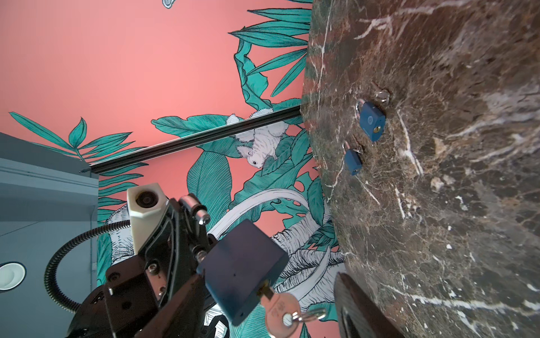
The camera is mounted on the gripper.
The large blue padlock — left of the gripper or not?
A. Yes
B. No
A.
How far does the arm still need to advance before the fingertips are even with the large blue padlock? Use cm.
1.4 centimetres
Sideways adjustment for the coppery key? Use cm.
right by 0.8 centimetres
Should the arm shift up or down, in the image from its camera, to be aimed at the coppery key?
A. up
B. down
B.
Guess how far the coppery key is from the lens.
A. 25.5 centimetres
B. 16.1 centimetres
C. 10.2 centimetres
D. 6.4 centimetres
C.
